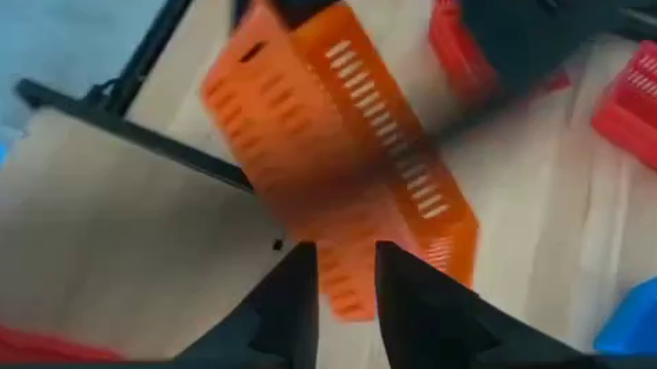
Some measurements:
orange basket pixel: <336, 148>
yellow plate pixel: Not in this picture.
